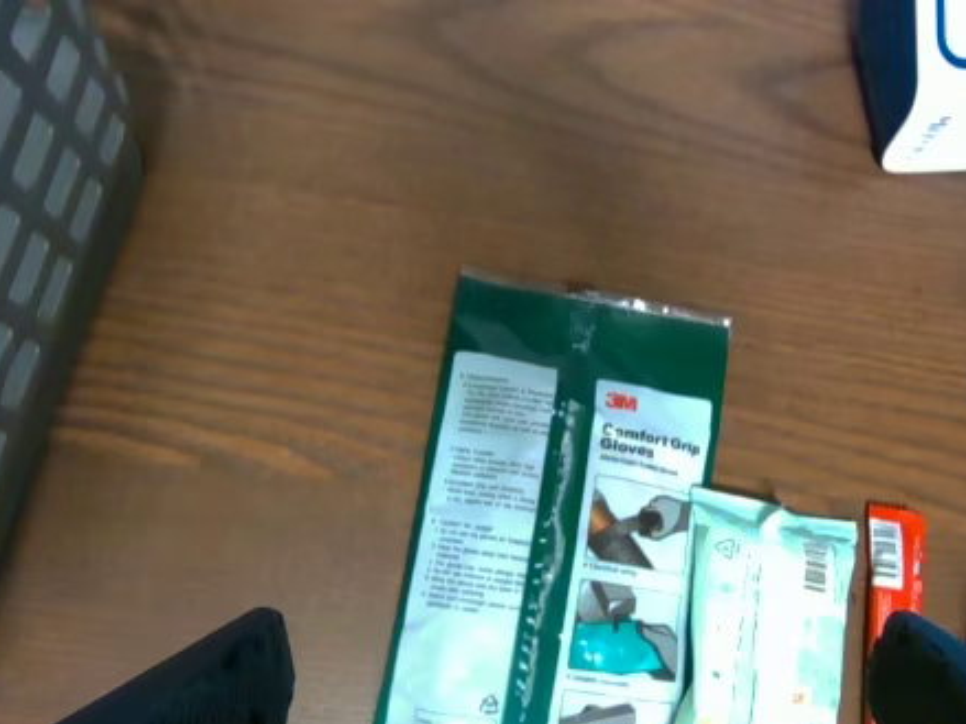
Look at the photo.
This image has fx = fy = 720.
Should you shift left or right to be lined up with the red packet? right
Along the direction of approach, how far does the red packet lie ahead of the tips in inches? approximately 8.7 inches
